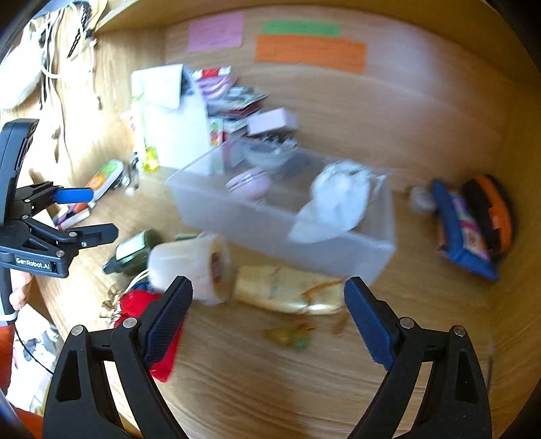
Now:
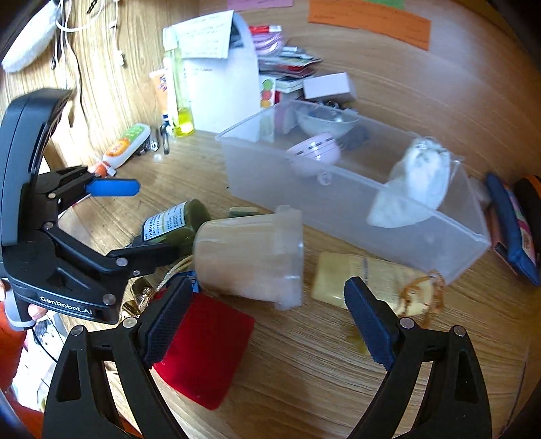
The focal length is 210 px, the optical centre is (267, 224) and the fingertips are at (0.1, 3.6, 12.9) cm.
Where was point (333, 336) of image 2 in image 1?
[254, 328]
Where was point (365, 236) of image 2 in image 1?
[289, 250]
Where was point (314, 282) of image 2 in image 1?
[235, 287]
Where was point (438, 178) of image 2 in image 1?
[351, 196]
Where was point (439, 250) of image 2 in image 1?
[356, 258]
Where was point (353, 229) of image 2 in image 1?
[278, 245]
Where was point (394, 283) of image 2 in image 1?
[301, 288]
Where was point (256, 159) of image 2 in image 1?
[199, 194]
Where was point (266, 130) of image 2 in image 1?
[217, 165]
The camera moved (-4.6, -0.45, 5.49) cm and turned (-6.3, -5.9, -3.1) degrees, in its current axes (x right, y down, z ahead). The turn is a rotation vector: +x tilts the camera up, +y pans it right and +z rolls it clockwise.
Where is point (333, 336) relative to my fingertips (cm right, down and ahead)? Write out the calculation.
In image 1: (254, 328)
Lens distortion: too large to triangulate
Depth by eye ~ 13.2 cm
Right of the camera ~ 4.8 cm
Down from the camera ~ 8.1 cm
Offset = (right, down, depth) - fingertips = (4.8, 8.1, 13.2) - (0.1, 3.6, 12.9) = (4.7, 4.5, 0.3) cm
Between the fingers? no
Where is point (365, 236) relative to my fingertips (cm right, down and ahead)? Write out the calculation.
In image 1: (289, 250)
Lens distortion: too large to triangulate
Depth by eye ~ 16.9 cm
Right of the camera ~ 8.6 cm
Down from the camera ~ 1.0 cm
Offset = (right, down, depth) - fingertips = (8.6, 1.0, 16.9) - (0.1, 3.6, 12.9) = (8.5, -2.6, 4.0) cm
Between the fingers? no
